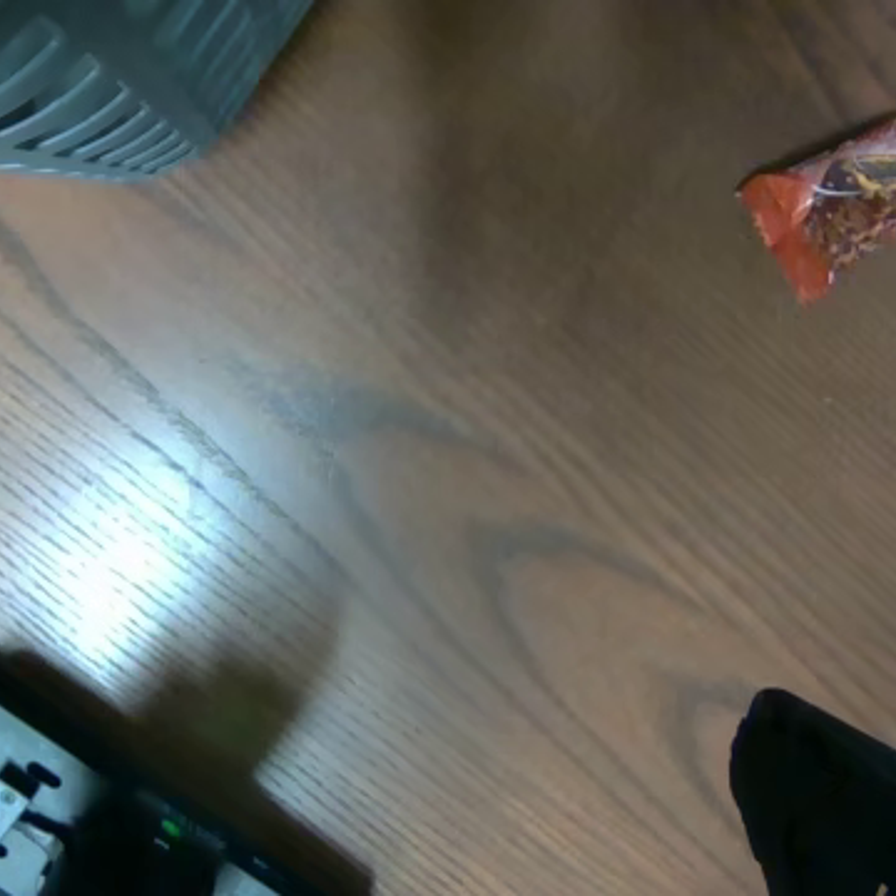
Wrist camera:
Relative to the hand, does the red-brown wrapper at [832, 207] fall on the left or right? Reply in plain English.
Right!

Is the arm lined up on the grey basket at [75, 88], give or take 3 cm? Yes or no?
No

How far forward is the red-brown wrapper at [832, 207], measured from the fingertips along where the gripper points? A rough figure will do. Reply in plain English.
Around 24 cm to go.

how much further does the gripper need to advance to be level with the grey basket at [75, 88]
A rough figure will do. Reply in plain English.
The grey basket at [75, 88]: 9 cm.

